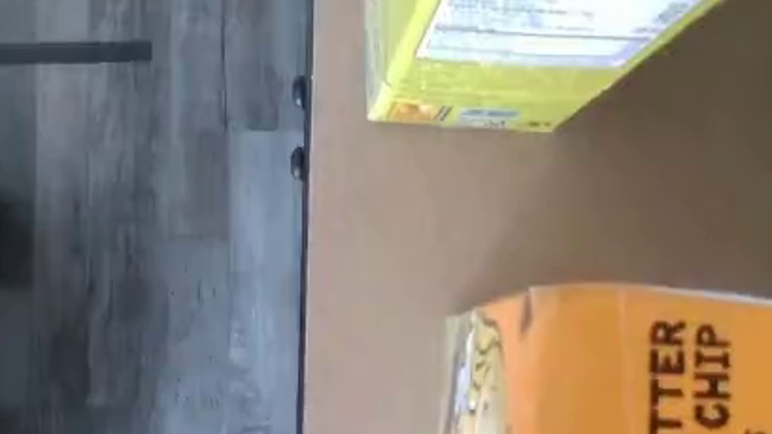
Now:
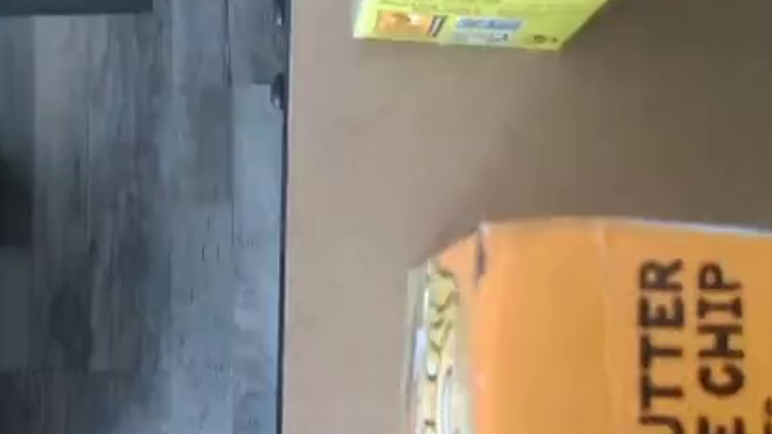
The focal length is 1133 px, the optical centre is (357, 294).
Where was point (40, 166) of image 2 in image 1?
[41, 209]
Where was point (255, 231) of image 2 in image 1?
[250, 271]
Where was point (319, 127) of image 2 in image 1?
[337, 200]
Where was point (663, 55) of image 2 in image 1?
[643, 137]
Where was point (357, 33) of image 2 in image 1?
[371, 116]
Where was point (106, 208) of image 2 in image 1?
[105, 249]
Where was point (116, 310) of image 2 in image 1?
[113, 349]
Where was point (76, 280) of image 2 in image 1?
[75, 319]
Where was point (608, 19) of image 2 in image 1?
[595, 105]
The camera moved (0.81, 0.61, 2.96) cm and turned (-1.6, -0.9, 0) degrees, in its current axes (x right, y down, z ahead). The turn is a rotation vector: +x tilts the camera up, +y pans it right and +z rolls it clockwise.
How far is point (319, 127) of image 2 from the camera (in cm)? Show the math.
Match in image 1: (337, 200)
Lens distortion: small
Without the rotation = (337, 200) rotated by (1.6, 0.9, 0) degrees = (355, 168)
Parallax in y = 168 - 127 = 41 px
Pixels from centre = 168 - 294 = -126 px
Depth = (focal length * move down - pixels from centre * move ahead) / parallax = (1133 * 0.61 - (-126) * 2.96) / 41 = (691.13 - (-372.96)) / 41 = 1064.09 / 41 = 26.0 cm
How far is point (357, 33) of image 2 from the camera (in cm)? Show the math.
Match in image 1: (371, 116)
Lens distortion: small
Without the rotation = (371, 116) rotated by (1.6, 0.9, 0) degrees = (389, 83)
Parallax in y = 83 - 33 = 50 px
Pixels from centre = 83 - 294 = -211 px
Depth = (focal length * move down - pixels from centre * move ahead) / parallax = (1133 * 0.61 - (-211) * 2.96) / 50 = (691.13 - (-624.56)) / 50 = 1315.69 / 50 = 26.3 cm
